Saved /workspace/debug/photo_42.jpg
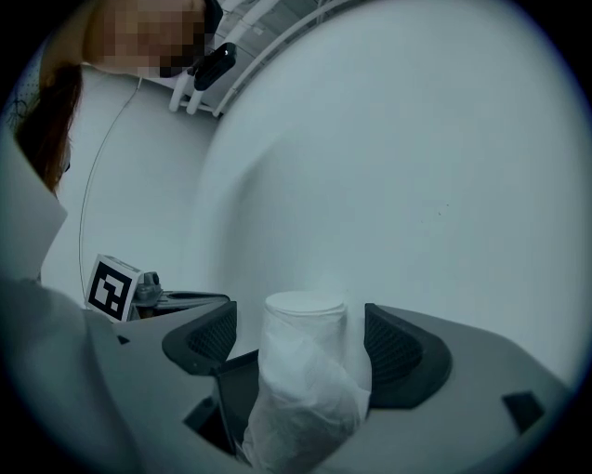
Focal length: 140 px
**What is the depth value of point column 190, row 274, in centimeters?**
59.4 cm.

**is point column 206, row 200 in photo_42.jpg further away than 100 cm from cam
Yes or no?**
No.

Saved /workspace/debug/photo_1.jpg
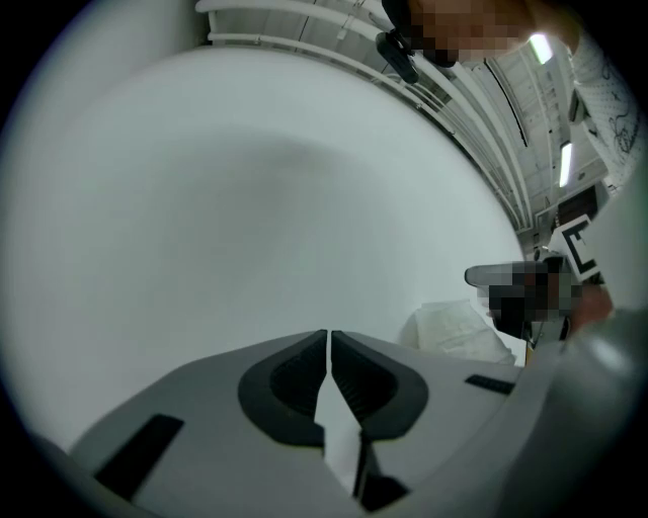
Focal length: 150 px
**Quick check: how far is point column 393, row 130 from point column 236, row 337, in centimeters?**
56.4 cm.

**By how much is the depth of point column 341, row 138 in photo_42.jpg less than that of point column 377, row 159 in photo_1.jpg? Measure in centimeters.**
11.2 cm.

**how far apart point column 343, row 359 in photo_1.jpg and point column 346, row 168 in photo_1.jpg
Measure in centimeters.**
24.0 cm.

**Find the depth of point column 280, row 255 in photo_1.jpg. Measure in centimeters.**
14.4 cm.

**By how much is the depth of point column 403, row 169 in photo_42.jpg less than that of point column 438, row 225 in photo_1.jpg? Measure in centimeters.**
17.0 cm.

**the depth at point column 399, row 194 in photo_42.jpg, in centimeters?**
10.0 cm.

